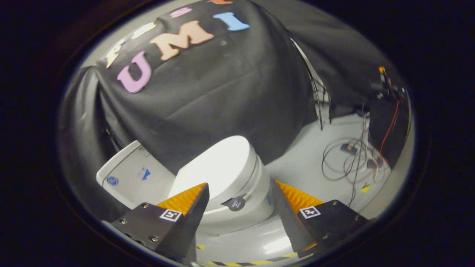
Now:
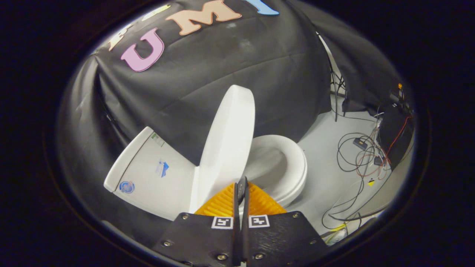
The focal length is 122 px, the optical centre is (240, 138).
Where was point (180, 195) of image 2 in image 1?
[157, 197]
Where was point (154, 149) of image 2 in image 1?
[139, 158]
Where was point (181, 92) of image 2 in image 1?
[165, 112]
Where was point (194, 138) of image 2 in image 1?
[179, 153]
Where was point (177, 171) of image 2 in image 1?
[157, 178]
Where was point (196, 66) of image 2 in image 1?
[176, 89]
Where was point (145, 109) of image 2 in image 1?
[138, 127]
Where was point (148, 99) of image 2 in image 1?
[140, 118]
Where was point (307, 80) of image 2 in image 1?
[280, 92]
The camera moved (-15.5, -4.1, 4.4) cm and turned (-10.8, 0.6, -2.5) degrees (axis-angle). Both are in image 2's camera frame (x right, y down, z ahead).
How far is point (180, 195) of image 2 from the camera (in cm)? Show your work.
In image 1: (157, 197)
Lens distortion: too large to triangulate
Estimated depth ≈ 37.6 cm
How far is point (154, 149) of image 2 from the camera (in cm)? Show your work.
In image 1: (139, 158)
Lens distortion: too large to triangulate
Estimated depth ≈ 38.7 cm
